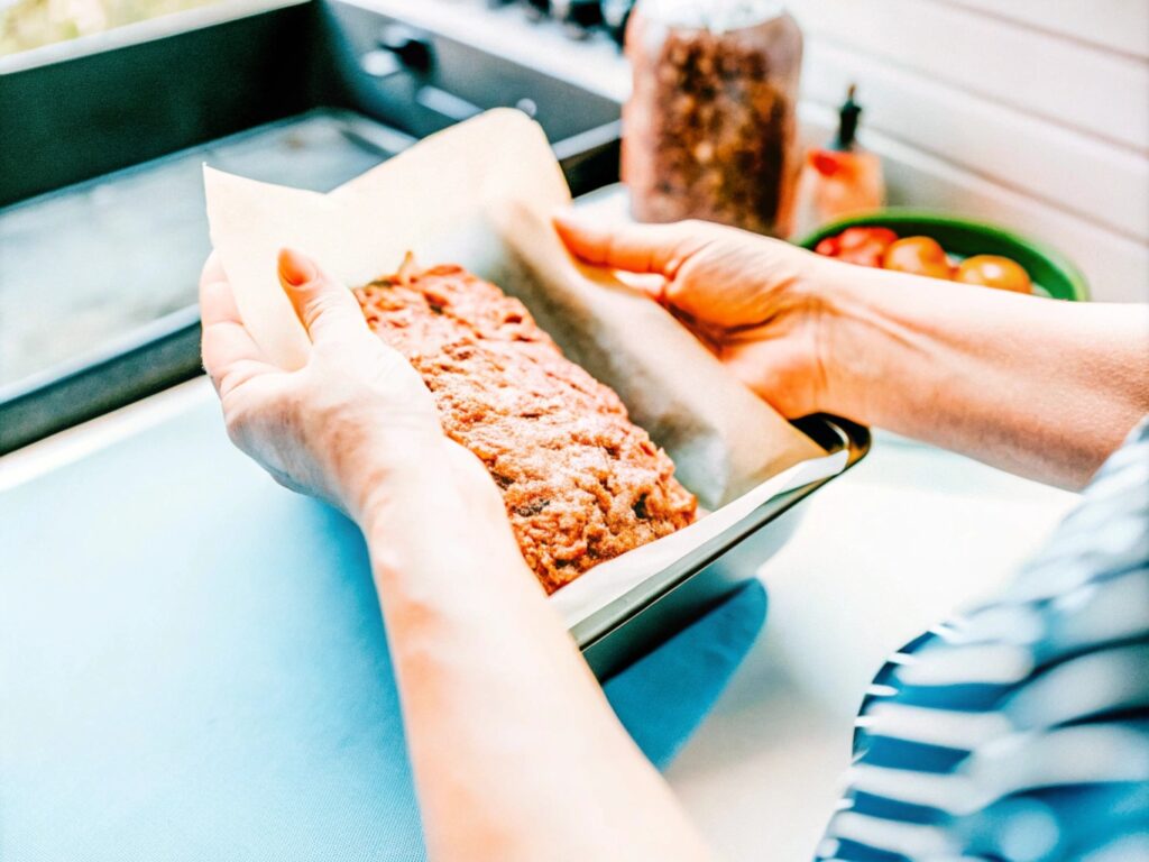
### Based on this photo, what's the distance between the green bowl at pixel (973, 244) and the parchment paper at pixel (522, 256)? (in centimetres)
About 25.1 centimetres.

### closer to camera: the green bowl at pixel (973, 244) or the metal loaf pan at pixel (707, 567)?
The metal loaf pan.

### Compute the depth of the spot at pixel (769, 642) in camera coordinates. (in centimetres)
About 54.3 centimetres.

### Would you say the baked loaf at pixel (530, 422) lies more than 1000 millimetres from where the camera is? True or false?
False.

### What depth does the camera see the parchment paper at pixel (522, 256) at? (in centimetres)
About 61.8 centimetres.

